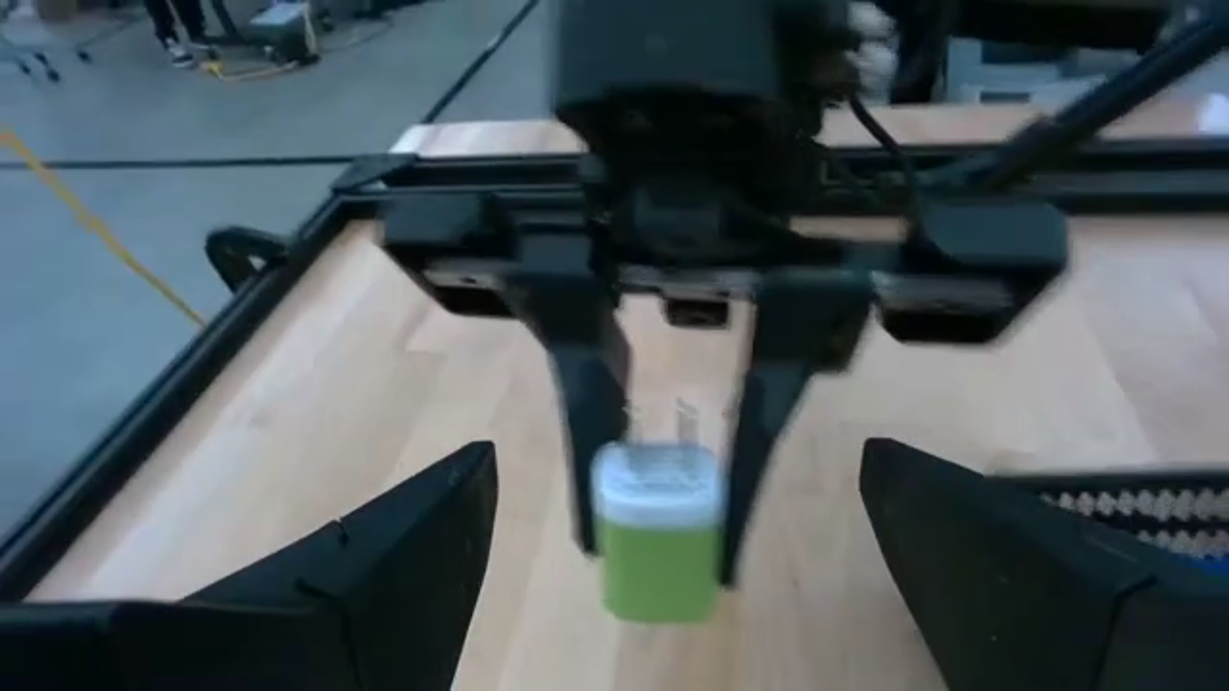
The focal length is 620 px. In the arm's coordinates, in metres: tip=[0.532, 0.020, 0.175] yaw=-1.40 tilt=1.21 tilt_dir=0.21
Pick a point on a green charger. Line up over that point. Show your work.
Green charger: at (659, 486)
Spot straight below the gripper: (690, 616)
Offset right in the image ≈ -0.005 m
Offset up in the image ≈ 0.018 m
Image right, in the arm's axes = (cos(yaw), sin(yaw)) = (cos(-1.40), sin(-1.40)) = (0.170, -0.985)
Image up, in the arm's axes = (-sin(yaw), cos(yaw)) = (0.985, 0.170)
Move = offset right × image right + offset up × image up = -0.005 × (0.170, -0.985) + 0.018 × (0.985, 0.170) = (0.017, 0.008) m
Goal = tip + move = (0.532, 0.020) + (0.017, 0.008) = (0.549, 0.028) m
Length of the move = √(0.017² + 0.008²) = 0.019 m
Lined up already (within 0.02 m)? 0.019 < 0.02, so yes
